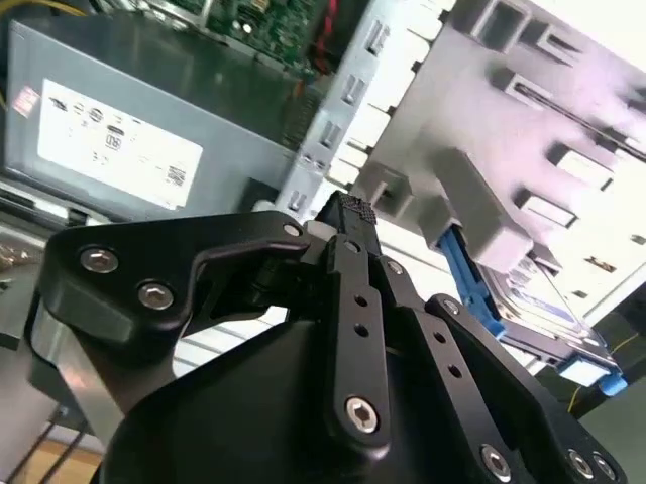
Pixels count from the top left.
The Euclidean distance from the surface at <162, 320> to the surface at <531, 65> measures 34.3 centimetres.
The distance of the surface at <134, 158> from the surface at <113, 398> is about 17.1 centimetres.
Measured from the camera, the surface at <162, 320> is 6.7 centimetres away.
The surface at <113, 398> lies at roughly 6.2 centimetres from the camera.
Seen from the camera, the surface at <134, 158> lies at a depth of 20.6 centimetres.
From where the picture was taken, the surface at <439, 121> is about 33.8 centimetres away.
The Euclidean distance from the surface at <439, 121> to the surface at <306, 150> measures 19.6 centimetres.
